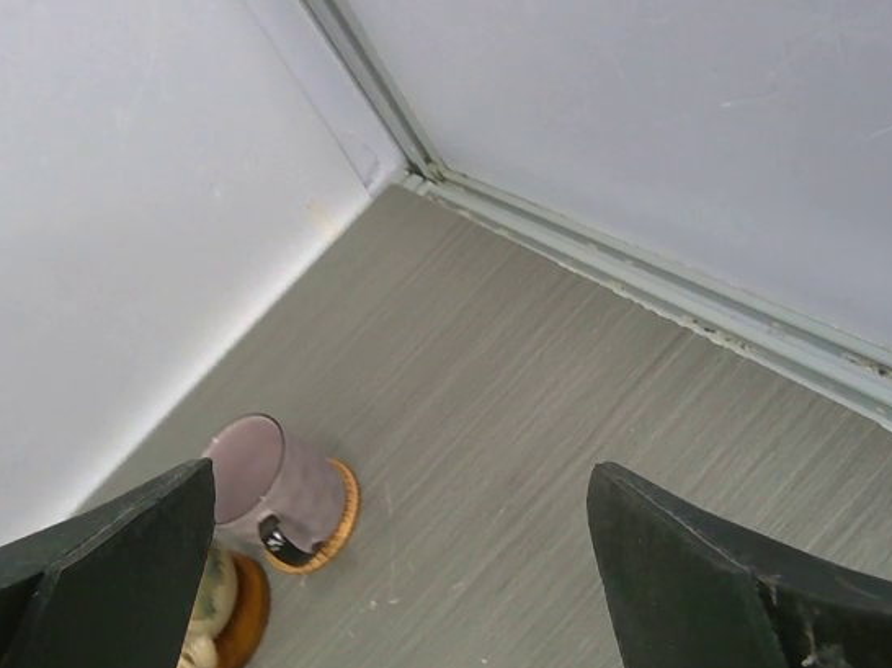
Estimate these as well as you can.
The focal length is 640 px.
Input: I want to know the distance between the gripper fingertips and the mauve cup at pixel (288, 498).
Output: about 31.0 centimetres
Input: How should I move, left or right, to get my gripper in line with the brown coaster at pixel (240, 637)?
Output: left
Input: What is the projected distance from the fingertips to the brown coaster at pixel (240, 637) along the approach direction?
Output: about 9.0 centimetres
